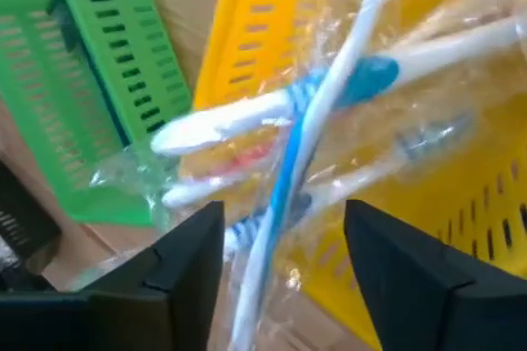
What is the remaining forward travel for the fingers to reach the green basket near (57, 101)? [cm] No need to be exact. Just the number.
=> 14
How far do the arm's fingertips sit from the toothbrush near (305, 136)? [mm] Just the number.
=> 25
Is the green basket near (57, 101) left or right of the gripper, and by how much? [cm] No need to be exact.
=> 14 left
